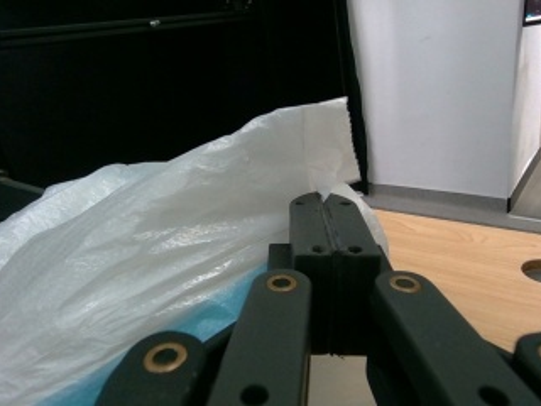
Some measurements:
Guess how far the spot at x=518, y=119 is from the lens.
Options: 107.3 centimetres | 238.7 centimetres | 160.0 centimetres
160.0 centimetres
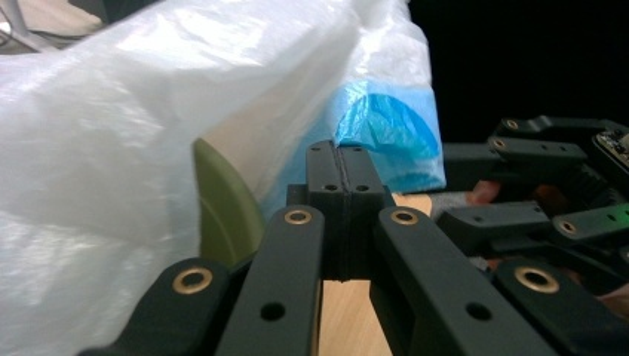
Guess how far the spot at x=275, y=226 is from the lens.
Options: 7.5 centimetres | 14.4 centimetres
7.5 centimetres
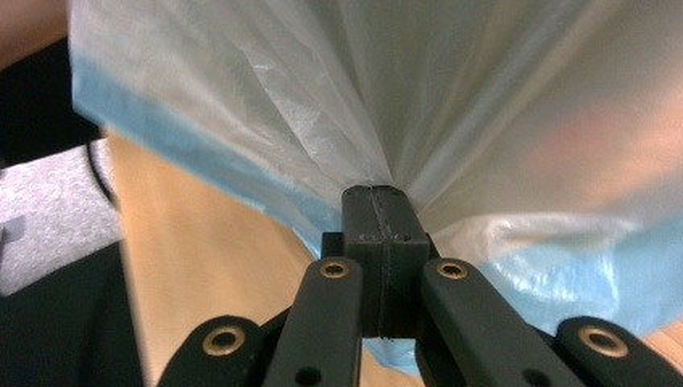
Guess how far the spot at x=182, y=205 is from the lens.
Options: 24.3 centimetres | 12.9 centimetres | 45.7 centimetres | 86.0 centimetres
24.3 centimetres
